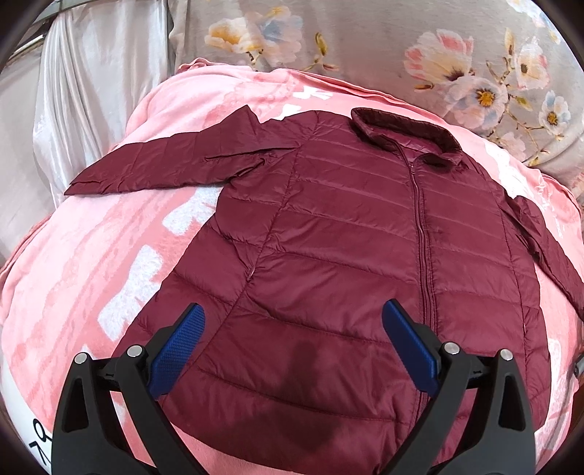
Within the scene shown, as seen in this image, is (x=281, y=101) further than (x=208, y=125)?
Yes

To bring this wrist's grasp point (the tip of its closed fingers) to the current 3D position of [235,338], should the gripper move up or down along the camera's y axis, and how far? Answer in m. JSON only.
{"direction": "down", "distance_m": 0.045}

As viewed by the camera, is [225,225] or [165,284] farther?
[225,225]

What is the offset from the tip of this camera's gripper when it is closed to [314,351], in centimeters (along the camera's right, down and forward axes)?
(1.7, 5.1, 2.3)

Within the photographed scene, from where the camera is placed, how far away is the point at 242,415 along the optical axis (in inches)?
4.61

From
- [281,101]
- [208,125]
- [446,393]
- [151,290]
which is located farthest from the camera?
[281,101]

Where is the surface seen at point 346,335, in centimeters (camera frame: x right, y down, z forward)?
(4.4, 7.7, 16.2)

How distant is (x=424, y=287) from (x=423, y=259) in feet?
0.121

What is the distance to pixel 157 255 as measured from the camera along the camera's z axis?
0.737 feet

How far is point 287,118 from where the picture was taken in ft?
1.343

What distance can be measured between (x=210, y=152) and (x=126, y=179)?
6.31 inches

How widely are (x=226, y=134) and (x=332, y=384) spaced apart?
1.233 ft

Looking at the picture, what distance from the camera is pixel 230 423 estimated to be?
112 mm

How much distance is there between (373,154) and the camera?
345 millimetres

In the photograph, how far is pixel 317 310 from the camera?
177 millimetres

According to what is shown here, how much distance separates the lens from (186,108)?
0.402 m

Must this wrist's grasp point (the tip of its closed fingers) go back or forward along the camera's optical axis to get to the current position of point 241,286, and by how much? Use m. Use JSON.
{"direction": "forward", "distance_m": 0.065}

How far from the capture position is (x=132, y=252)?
226mm

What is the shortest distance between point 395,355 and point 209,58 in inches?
31.93

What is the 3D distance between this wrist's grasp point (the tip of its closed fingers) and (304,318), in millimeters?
54

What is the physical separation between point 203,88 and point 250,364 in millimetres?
553

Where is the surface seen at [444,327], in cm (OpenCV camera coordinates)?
(14.1, 8.3, 16.0)

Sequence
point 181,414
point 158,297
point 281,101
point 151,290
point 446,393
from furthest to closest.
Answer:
point 281,101 → point 151,290 → point 158,297 → point 181,414 → point 446,393

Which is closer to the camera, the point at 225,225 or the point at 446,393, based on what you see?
the point at 446,393

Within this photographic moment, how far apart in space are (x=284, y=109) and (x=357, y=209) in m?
0.348

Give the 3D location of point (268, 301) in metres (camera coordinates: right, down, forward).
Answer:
(-0.019, 0.054, 0.184)

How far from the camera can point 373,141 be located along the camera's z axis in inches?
14.23
